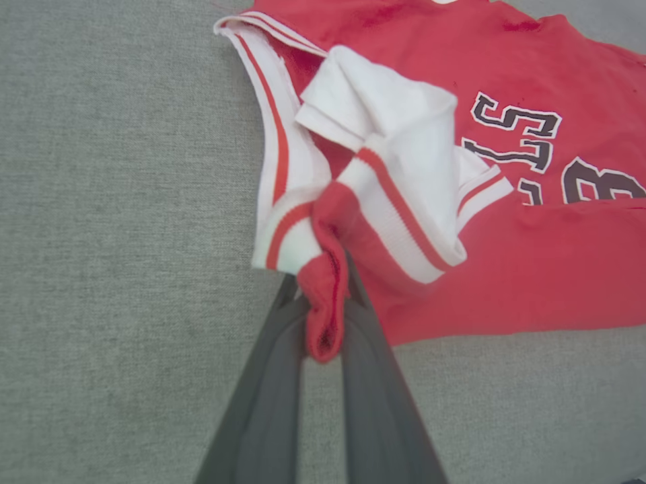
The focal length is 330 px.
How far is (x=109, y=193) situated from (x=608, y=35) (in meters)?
0.43

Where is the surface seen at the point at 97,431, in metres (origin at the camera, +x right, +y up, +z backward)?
(-0.093, -0.079, -0.139)

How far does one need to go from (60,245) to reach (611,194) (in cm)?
32.9

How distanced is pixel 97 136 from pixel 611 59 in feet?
1.27

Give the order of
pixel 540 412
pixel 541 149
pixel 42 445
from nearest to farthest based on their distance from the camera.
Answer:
1. pixel 42 445
2. pixel 540 412
3. pixel 541 149

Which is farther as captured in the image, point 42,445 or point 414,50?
point 414,50

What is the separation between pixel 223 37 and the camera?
0.20 metres

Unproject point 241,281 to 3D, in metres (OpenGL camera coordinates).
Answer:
(-0.039, -0.019, -0.162)

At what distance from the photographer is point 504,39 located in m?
0.24

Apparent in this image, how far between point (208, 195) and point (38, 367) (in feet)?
0.33

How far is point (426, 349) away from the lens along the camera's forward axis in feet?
0.58

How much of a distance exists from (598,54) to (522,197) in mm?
177

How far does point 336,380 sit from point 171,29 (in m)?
0.22

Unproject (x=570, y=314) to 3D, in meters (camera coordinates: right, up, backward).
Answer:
(0.150, -0.045, -0.193)

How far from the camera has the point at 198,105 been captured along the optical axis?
7.11 inches

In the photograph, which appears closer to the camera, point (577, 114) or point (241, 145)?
point (241, 145)

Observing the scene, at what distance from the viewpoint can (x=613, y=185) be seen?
220 mm

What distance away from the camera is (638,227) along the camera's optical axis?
21.4 cm

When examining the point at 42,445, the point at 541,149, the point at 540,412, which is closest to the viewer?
the point at 42,445

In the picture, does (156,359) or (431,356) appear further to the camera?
(431,356)

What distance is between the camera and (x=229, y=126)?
0.592 feet

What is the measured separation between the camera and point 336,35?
0.20m

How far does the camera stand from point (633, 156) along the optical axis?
0.23 m
